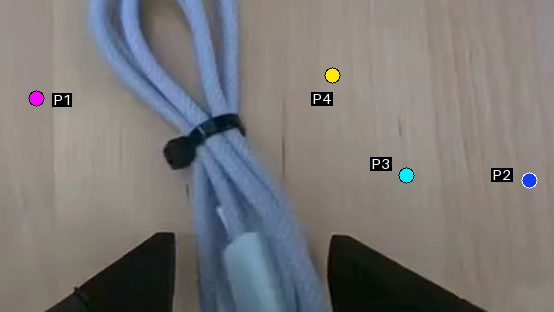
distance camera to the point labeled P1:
122 millimeters
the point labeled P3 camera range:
131 millimeters
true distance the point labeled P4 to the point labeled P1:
79 millimeters
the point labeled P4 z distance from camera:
132 millimeters
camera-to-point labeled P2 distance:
135 millimeters
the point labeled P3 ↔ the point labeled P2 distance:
32 millimeters
